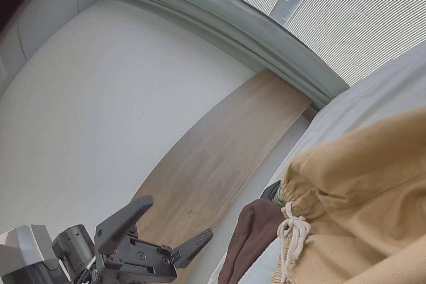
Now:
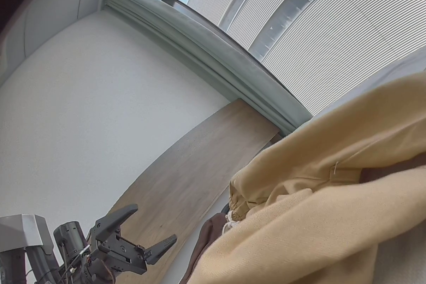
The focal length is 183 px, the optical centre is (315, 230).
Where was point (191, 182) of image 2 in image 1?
[221, 162]
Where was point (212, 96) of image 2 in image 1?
[236, 68]
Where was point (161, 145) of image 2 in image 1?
[184, 124]
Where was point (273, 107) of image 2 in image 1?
[305, 77]
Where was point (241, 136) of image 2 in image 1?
[271, 109]
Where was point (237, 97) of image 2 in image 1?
[264, 67]
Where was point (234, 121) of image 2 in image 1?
[262, 93]
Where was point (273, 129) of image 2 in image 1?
[305, 101]
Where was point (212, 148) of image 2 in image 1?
[241, 123]
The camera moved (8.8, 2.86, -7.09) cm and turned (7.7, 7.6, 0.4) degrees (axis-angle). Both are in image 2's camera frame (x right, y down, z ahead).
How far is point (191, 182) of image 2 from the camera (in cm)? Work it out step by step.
Same point in image 1: (221, 162)
Lens distortion: too large to triangulate
Depth: about 81.3 cm
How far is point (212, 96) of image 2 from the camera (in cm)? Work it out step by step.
Same point in image 1: (236, 68)
Lens distortion: too large to triangulate
Depth: about 102.0 cm
